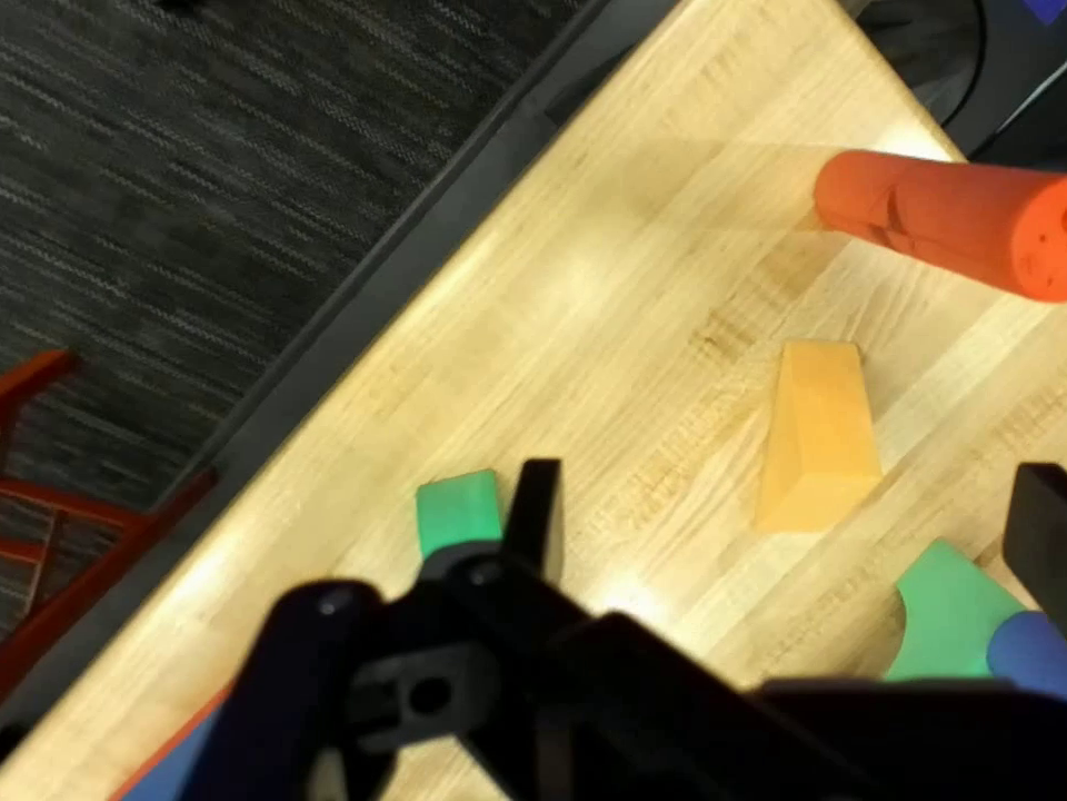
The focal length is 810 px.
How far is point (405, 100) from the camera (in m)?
1.219
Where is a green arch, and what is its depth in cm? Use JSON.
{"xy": [949, 612], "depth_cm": 41.1}
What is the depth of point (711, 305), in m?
0.385
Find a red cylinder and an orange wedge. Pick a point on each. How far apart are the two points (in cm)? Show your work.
Red cylinder: pixel (961, 224), depth ≈ 25.7 cm
Orange wedge: pixel (821, 434), depth ≈ 37.1 cm
Difference across the image ≈ 7.3 cm
Depth difference = 37.1 - 25.7 = 11.4 cm
Distance = √(difference across the image² + depth difference²) = √(7.3² + 11.4²) = 13.5 cm
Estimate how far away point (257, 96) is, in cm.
117.1
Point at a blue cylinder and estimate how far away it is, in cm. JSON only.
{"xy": [1044, 656], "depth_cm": 35.0}
